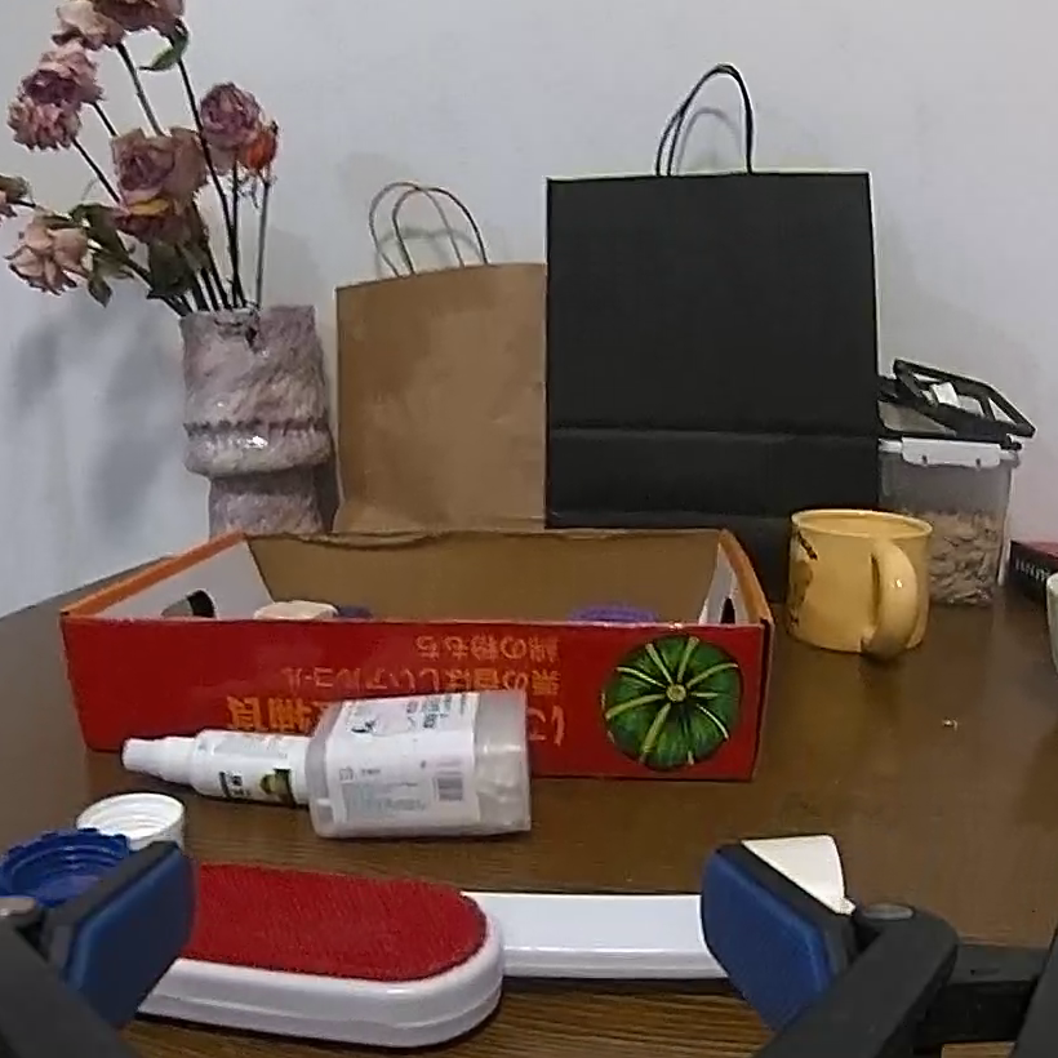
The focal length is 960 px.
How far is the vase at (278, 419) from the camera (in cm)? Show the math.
True span: about 12.6 cm
Endpoints: (186, 423), (329, 418)
Span in the image = sqrt((329 - 186)^2 + (423 - 418)^2) = 143 px
Distance from the camera = focal length * true span / span in the image = 960 * 12.6 / 143 = 84.6 cm
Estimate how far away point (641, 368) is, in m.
0.684
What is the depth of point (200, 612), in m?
0.573
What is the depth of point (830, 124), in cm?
67.7
